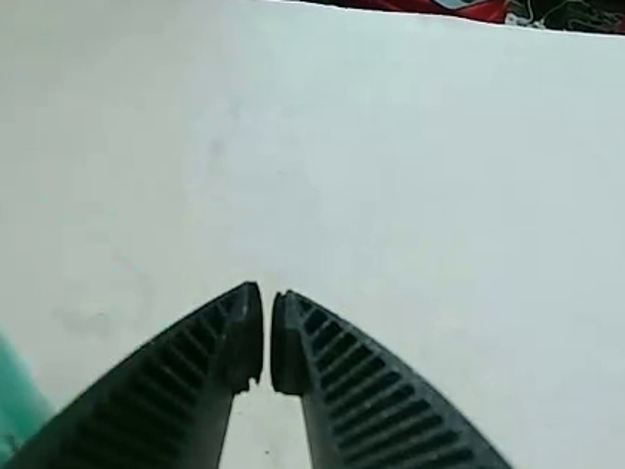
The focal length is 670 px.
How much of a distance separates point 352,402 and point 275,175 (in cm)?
23.8

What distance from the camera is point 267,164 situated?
340mm

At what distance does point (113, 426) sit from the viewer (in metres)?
0.097

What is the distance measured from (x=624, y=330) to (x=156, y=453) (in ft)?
0.852

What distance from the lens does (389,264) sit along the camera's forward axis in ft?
0.994

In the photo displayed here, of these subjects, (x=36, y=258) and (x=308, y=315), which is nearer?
(x=308, y=315)

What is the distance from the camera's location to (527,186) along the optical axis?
36.1 centimetres

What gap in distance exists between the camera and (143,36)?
0.402 metres

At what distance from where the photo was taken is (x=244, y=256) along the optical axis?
0.293 metres

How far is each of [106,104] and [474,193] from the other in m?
0.198

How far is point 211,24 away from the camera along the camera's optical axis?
42.5 cm

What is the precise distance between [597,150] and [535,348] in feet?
0.554

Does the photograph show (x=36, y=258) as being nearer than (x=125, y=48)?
Yes

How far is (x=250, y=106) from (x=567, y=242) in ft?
0.599

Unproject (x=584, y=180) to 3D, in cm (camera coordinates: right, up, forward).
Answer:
(15.2, 3.0, 37.4)

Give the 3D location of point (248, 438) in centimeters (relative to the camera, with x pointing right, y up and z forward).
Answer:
(-2.2, -7.0, 23.2)

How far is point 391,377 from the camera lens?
109 mm

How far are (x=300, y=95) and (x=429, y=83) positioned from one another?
3.48 inches

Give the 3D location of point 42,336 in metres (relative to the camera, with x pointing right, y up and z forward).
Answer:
(-0.100, -0.037, 0.248)

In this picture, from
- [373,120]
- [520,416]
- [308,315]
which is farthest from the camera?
[373,120]

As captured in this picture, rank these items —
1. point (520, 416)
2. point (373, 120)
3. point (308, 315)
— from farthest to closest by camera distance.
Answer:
point (373, 120)
point (520, 416)
point (308, 315)

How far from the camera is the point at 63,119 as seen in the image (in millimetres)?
337

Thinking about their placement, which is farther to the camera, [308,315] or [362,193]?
[362,193]
